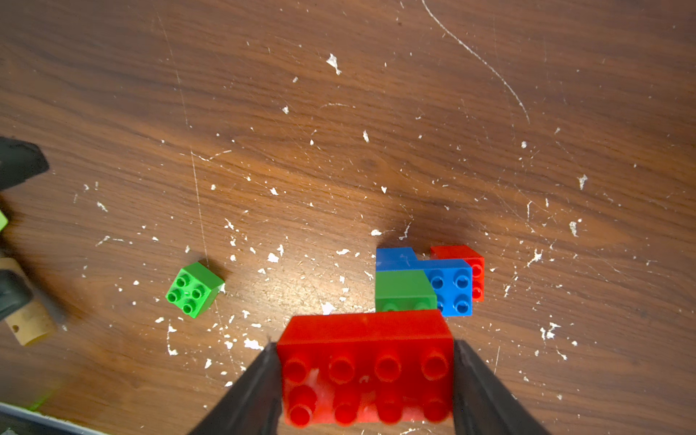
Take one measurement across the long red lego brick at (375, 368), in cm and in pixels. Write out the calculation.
True size ≈ 5.7 cm
Endpoints: (282, 372), (452, 365)
Apparent size = √((452 - 282)² + (372 - 365)²) = 170 px
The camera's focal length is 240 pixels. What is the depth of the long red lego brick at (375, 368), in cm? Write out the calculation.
Distance = focal length × true size / apparent size = 240 × 5.7 / 170 = 8.0 cm
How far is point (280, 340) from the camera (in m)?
0.087
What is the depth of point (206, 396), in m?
0.247
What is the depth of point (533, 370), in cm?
22.2
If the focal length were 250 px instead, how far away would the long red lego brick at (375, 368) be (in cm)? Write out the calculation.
Distance = focal length × true size / apparent size = 250 × 5.7 / 170 = 8.4 cm
